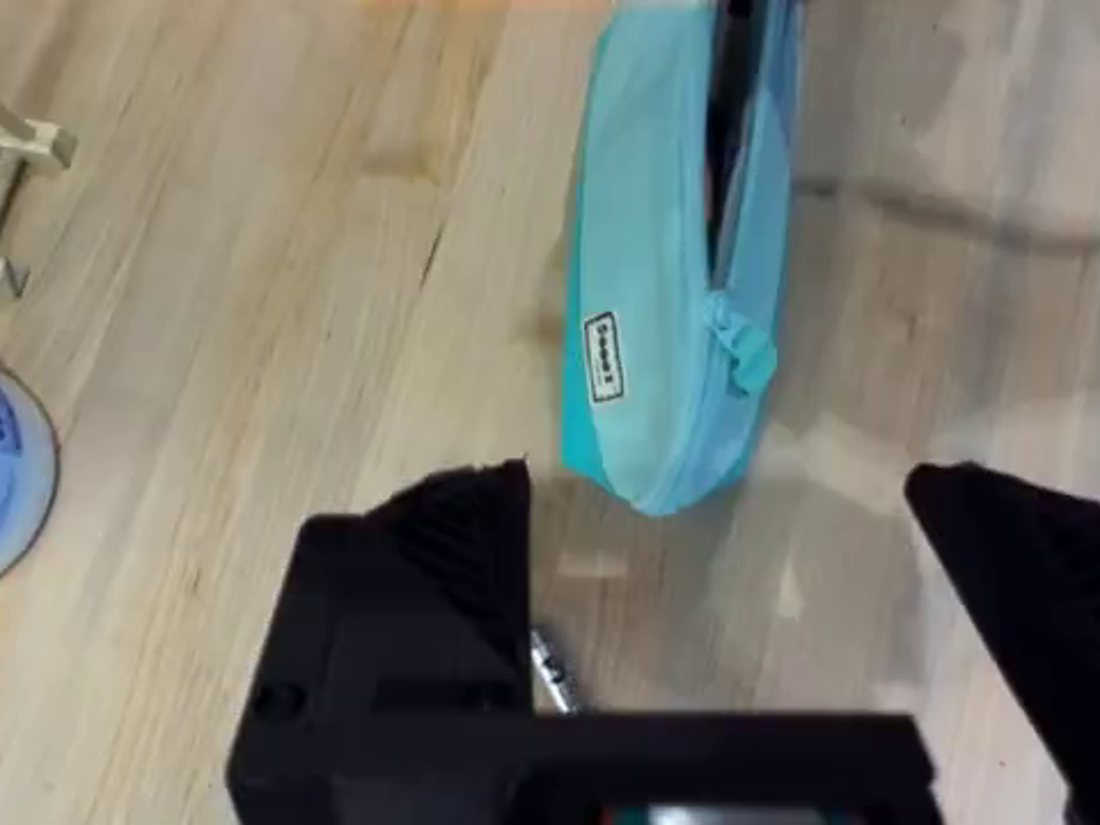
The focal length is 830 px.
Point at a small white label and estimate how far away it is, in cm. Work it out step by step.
Position in the image: (601, 328)
Edges: (600, 315), (608, 399)
Size in the image = √((608 - 600)² + (399 - 315)²) = 84 px
Actual size ≈ 3.2 cm
Distance from the camera = focal length · actual size / size in the image = 830 · 3.2 / 84 = 31.6 cm
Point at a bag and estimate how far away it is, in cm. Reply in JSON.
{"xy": [672, 299], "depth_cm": 27.5}
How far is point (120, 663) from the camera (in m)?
0.357
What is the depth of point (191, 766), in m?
0.346
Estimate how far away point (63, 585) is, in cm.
36.5
